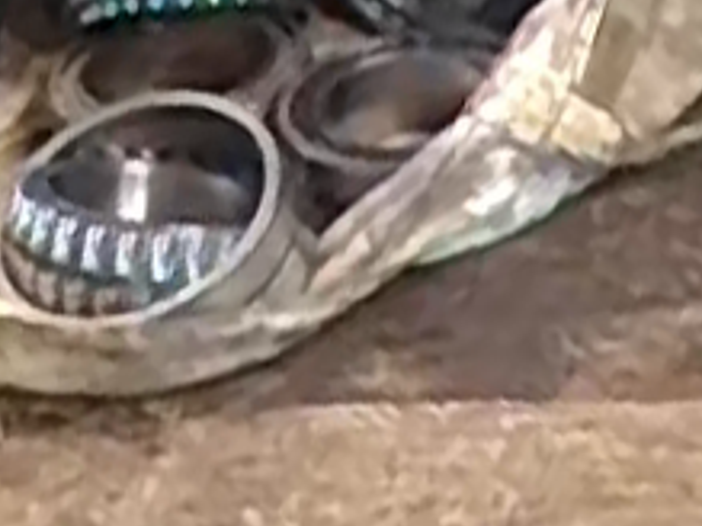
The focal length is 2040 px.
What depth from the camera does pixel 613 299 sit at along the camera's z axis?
123.9cm

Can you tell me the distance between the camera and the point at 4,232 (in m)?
1.312

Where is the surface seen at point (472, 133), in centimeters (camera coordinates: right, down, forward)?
(7.6, -8.1, 128.0)

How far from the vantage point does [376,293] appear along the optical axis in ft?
4.115

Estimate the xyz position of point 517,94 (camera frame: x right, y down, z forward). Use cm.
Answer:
(10.5, -10.5, 128.6)

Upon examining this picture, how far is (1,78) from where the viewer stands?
1.592 metres

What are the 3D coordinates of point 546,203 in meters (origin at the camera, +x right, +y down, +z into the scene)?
(0.125, -0.038, 1.307)

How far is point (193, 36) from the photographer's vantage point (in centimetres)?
152.7

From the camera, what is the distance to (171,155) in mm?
1371

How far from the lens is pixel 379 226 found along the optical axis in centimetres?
126.6

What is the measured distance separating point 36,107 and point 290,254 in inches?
13.35

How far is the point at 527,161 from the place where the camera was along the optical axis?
128.0 centimetres

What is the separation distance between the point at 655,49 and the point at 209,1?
0.344 m

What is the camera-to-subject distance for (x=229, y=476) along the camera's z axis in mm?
1204
